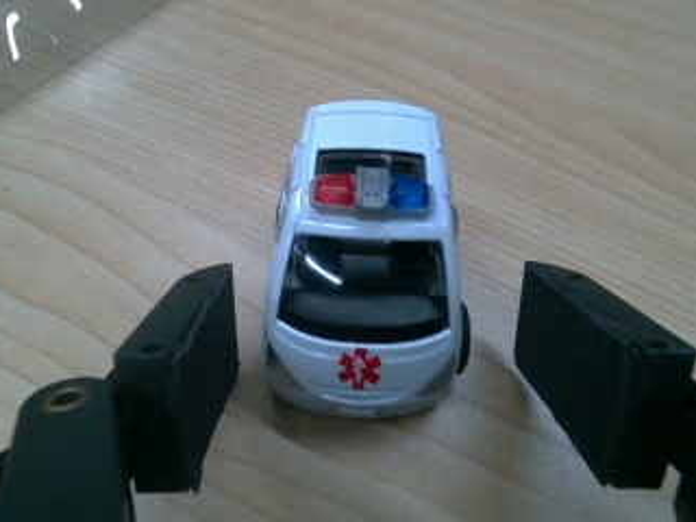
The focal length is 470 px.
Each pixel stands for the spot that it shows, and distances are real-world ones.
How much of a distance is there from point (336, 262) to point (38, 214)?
98 mm

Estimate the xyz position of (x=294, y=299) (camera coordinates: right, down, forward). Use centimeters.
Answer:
(-0.9, 0.7, 8.1)

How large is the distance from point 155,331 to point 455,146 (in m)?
0.112

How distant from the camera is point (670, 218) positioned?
0.135 meters

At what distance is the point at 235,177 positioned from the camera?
139 millimetres

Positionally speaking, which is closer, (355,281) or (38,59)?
(355,281)

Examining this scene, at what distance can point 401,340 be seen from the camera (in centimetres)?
8.7

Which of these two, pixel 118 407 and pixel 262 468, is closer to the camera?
pixel 118 407

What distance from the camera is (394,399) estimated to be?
90 mm

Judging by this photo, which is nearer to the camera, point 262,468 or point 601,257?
point 262,468

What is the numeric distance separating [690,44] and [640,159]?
0.070m

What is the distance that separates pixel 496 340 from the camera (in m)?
0.114

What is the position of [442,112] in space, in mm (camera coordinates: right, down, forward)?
(31, -49, 157)

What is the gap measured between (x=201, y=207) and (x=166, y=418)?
0.081m

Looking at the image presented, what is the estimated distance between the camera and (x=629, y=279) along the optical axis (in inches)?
4.90

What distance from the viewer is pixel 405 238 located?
0.081m

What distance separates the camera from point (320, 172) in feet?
0.285

